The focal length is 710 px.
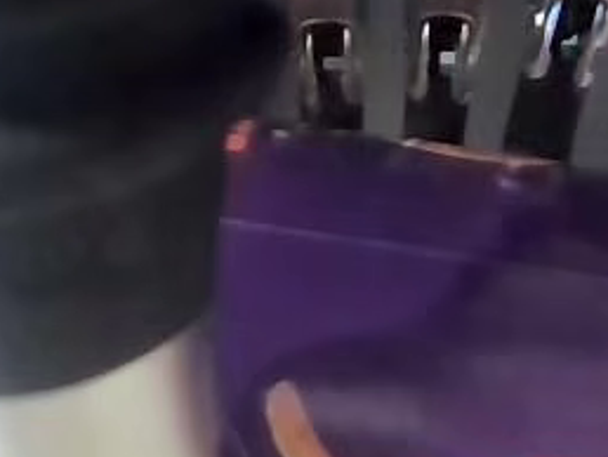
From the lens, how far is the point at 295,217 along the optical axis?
3.62 inches

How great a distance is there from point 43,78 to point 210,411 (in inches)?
1.59

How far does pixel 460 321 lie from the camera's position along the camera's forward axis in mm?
87

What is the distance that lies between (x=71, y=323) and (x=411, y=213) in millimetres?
48

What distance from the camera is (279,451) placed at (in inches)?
3.49

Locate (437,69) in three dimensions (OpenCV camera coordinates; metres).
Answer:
(0.026, -0.031, 0.136)

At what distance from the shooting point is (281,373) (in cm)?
8.8

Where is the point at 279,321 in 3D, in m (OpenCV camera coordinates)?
(-0.003, 0.011, 0.089)

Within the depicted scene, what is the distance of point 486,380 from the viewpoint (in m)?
0.09

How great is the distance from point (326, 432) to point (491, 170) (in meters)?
0.04

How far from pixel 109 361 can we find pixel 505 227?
0.05 meters

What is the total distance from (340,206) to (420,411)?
0.03 metres

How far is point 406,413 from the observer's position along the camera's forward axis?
0.284ft

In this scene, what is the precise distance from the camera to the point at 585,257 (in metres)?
0.09

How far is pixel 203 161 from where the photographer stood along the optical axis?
0.191 ft

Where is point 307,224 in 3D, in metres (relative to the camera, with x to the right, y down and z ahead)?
(0.001, 0.000, 0.091)

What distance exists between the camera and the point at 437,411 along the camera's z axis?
0.09 metres

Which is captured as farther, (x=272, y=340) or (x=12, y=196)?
(x=272, y=340)

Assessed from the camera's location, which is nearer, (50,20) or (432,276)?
(50,20)
